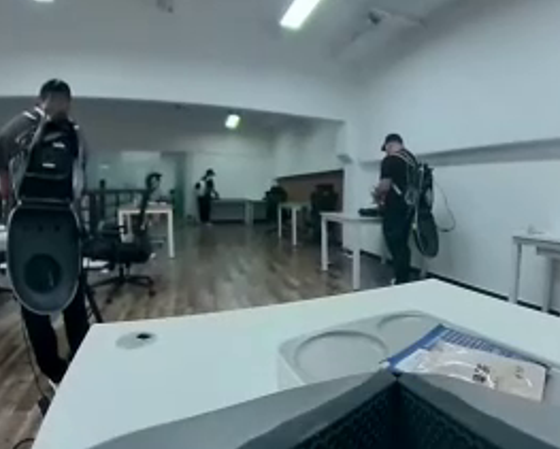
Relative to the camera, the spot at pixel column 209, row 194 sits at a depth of 638.5 centimetres.
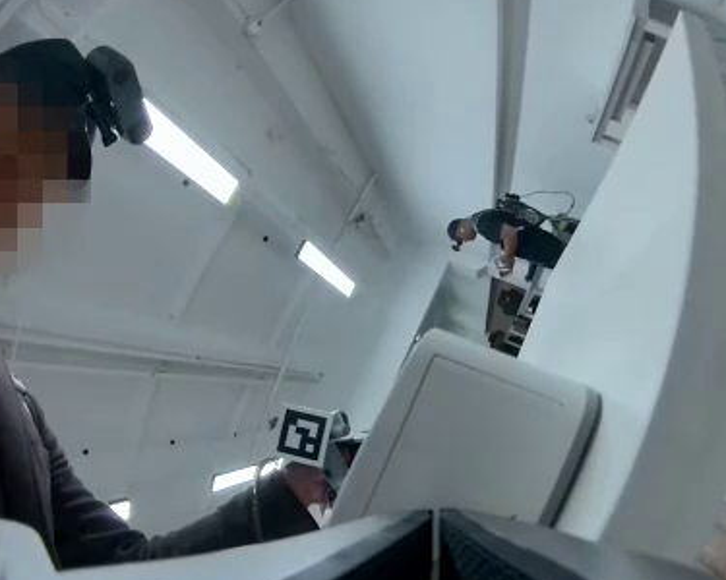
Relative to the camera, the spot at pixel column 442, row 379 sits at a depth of 11.1 centimetres.
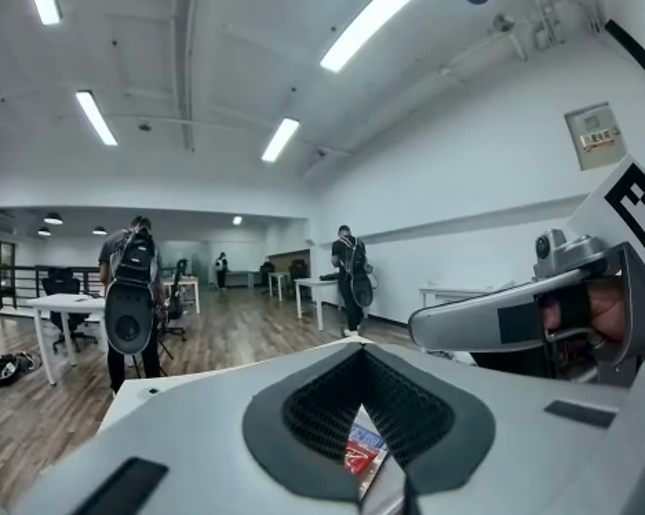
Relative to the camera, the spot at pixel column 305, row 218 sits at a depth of 475.9 centimetres.
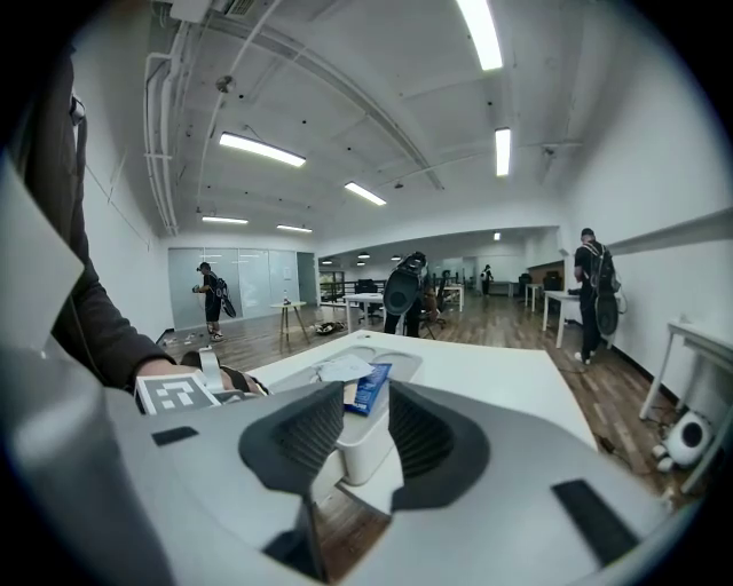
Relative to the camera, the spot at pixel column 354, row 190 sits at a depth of 301.1 centimetres.
